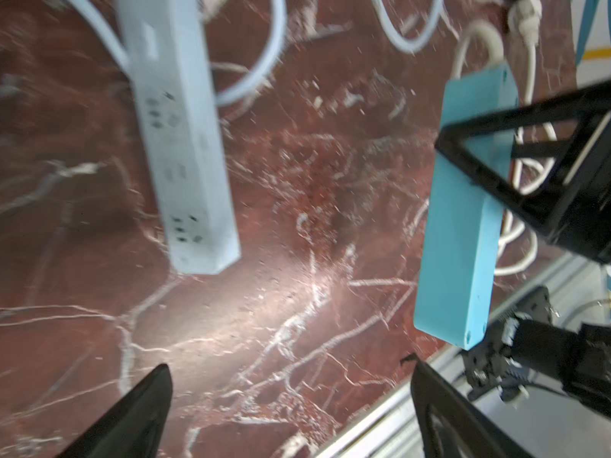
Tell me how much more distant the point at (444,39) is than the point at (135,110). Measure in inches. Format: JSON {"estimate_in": 5.2}
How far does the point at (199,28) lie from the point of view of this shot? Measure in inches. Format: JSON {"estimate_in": 6.1}
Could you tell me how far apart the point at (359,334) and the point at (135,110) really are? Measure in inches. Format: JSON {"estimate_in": 11.0}
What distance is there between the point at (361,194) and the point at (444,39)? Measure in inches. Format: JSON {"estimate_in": 8.1}
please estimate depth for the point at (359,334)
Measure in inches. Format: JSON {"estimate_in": 11.1}
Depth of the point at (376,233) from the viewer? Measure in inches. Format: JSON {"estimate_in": 11.2}
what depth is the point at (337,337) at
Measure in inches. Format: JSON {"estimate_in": 10.6}
